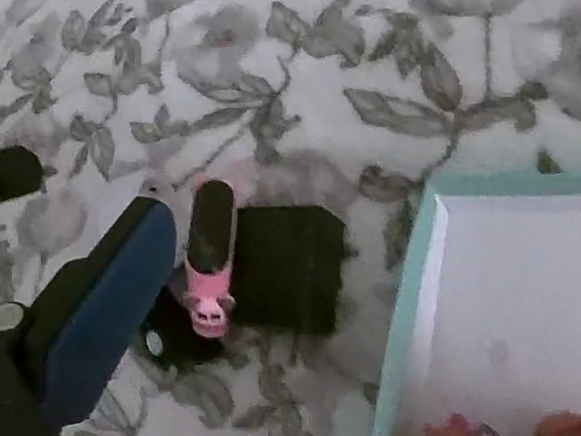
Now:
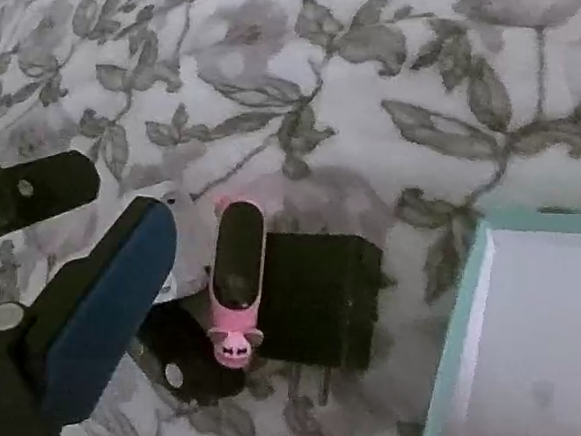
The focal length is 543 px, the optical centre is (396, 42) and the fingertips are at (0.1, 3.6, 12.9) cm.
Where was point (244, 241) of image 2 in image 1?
[216, 214]
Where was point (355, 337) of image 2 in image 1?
[318, 300]
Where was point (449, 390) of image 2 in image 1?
[405, 350]
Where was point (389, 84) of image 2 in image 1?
[350, 75]
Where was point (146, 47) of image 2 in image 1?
[130, 54]
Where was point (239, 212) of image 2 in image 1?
[211, 189]
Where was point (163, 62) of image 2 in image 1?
[146, 67]
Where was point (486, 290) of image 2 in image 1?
[441, 256]
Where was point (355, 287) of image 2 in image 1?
[317, 253]
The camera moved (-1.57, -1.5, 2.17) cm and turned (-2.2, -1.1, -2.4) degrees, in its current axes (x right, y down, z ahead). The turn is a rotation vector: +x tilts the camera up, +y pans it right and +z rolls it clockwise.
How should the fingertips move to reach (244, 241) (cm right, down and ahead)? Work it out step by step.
In image 1: (216, 214)
Lens distortion: large, but it has little effect on this depth
Without the rotation = (216, 214) rotated by (2.2, 1.1, 2.4) degrees = (223, 183)
Parallax in y = 183 − 241 = -58 px
Pixels from centre = 183 − 42 = 141 px
Depth = (focal length × move down − pixels from centre × move ahead) / parallax = (543 × (-1.5) − 141 × 2.17) / (-58) = (-814.5 − 305.97) / (-58) = -1120.47 / (-58) = 19.3 cm
Right of the camera ≈ -5.8 cm
Down from the camera ≈ 7.6 cm
Offset = (right, down, depth) − fingertips = (-5.8, 7.6, 19.3) − (0.1, 3.6, 12.9) = (-5.9, 4.0, 6.4) cm
If I closed now, would that point be between the fingertips? no
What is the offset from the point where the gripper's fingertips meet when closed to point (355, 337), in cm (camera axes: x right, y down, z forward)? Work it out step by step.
In image 1: (318, 300)
Lens distortion: too large to triangulate
Depth by eye ≈ 17.3 cm
Right of the camera ≈ -1.5 cm
Down from the camera ≈ 10.5 cm
Offset = (right, down, depth) − fingertips = (-1.5, 10.5, 17.3) − (0.1, 3.6, 12.9) = (-1.6, 6.9, 4.4) cm
If I closed now, would that point be between the fingertips? no
